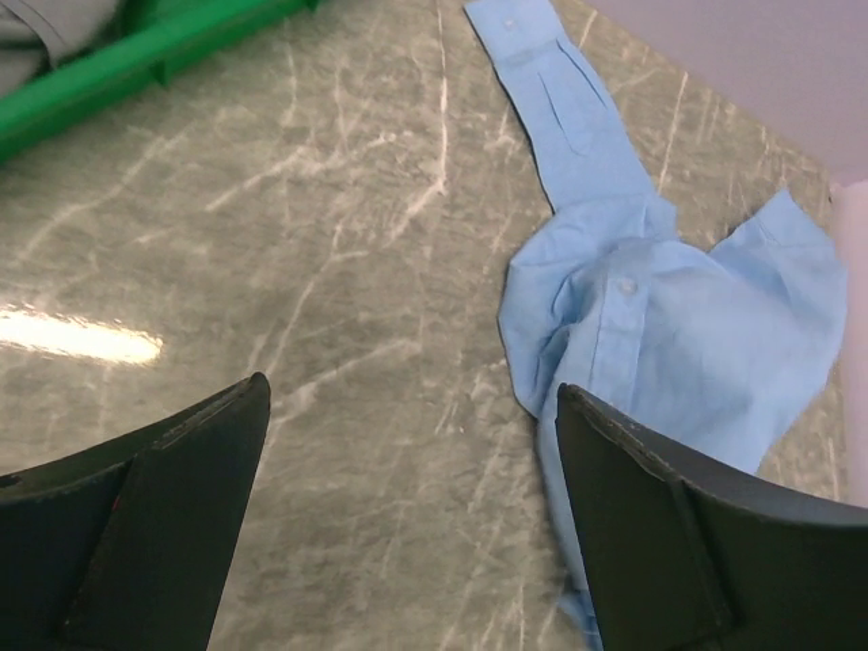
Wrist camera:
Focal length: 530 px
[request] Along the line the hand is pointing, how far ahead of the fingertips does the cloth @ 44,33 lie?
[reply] The forward offset of the cloth @ 44,33 from the gripper's fingertips along the tool axis is 0.174 m.
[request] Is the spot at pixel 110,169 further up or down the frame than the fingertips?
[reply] In the frame, the spot at pixel 110,169 appears further up.
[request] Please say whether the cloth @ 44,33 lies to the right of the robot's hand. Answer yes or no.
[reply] no
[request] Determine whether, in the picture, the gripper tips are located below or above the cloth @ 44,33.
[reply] The gripper tips appear below the cloth @ 44,33 in the picture.
